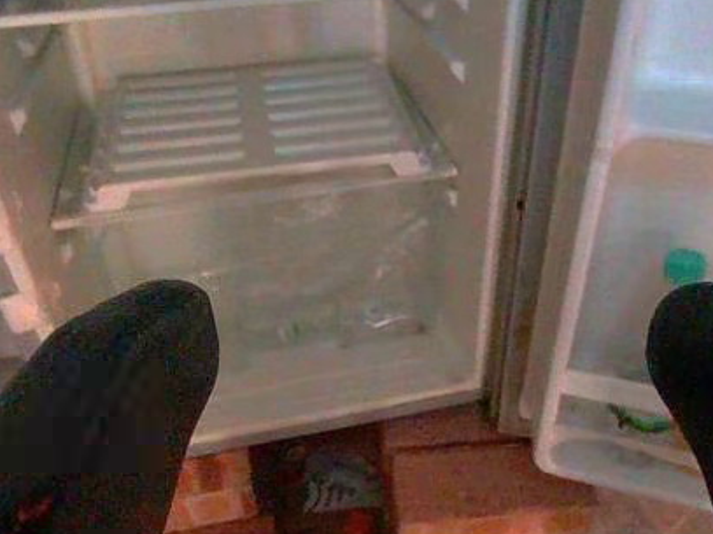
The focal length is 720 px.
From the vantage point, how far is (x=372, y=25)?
0.797m

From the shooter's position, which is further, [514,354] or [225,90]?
[225,90]

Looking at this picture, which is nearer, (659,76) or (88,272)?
(659,76)

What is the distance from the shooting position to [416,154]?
63.4 cm

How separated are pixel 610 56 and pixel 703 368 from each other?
1.117 feet

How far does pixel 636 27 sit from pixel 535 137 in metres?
0.139

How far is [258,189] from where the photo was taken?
63.6 cm

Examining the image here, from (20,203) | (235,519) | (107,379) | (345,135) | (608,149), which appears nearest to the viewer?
(107,379)

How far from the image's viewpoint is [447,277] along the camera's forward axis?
0.720 meters

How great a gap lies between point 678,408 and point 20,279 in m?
0.534

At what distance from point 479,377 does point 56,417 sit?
660 mm

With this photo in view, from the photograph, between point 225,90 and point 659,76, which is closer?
point 659,76

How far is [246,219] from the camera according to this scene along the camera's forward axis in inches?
26.17

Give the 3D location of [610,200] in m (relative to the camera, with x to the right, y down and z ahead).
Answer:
(0.176, -0.046, 0.483)

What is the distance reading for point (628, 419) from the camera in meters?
0.540

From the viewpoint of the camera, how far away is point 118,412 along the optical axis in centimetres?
7.0

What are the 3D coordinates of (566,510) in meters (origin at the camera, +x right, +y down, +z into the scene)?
(0.199, 0.231, 0.660)

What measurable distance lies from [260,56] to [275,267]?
255 millimetres

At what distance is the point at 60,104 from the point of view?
0.684 m

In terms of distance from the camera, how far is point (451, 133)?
0.647 m

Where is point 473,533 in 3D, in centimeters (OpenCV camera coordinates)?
(11.2, 25.4, 66.7)

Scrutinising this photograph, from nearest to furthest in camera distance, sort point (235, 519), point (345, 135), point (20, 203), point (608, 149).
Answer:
point (608, 149) → point (20, 203) → point (345, 135) → point (235, 519)

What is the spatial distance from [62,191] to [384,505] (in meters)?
0.436
